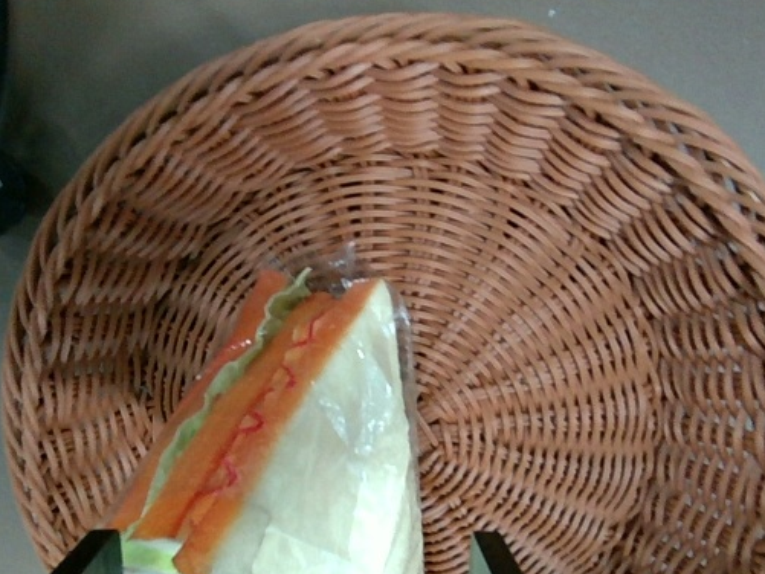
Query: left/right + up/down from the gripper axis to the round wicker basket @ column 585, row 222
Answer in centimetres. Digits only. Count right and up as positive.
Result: [10.2, 9.0]
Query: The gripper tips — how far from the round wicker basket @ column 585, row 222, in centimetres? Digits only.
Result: 15.4
